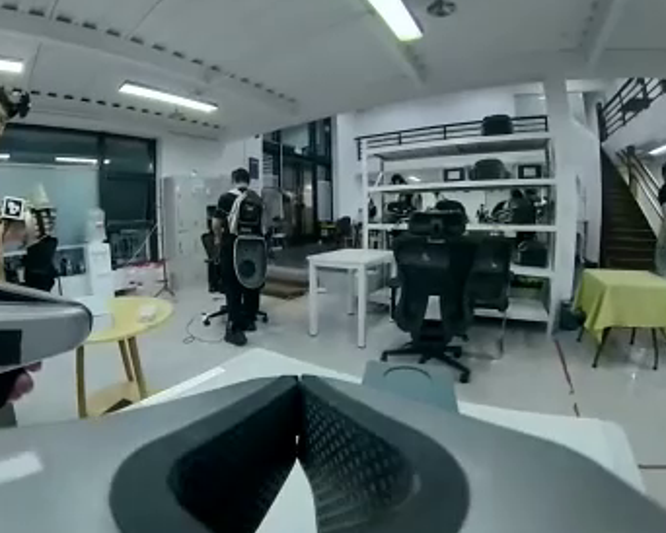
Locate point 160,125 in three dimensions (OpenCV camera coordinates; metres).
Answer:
(-2.800, -2.288, 3.976)

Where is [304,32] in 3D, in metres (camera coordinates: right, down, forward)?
(-0.221, -2.155, 2.210)

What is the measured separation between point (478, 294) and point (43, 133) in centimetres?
565.8

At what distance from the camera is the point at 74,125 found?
3014mm

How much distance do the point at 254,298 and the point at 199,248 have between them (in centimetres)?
229.9

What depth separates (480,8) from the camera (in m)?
1.835

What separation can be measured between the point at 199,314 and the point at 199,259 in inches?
63.14

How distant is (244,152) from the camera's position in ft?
17.631

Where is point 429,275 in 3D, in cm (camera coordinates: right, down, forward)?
(58.7, 5.7, 176.6)

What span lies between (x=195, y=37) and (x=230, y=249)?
2.061 m

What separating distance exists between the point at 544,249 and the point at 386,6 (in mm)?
2599

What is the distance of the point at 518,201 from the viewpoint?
8.587 ft

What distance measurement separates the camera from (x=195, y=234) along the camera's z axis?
440.5cm

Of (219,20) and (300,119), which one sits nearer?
(219,20)

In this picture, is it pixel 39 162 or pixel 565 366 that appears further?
pixel 39 162

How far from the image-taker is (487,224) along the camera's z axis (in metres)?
2.705

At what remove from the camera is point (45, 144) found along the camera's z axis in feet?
9.251

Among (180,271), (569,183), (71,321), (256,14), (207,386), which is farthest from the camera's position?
(180,271)

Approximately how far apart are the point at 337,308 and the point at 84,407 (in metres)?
2.803

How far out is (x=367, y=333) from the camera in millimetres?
2812

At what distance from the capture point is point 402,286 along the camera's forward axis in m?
1.888

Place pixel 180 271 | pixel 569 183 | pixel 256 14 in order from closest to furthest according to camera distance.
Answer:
pixel 256 14, pixel 569 183, pixel 180 271
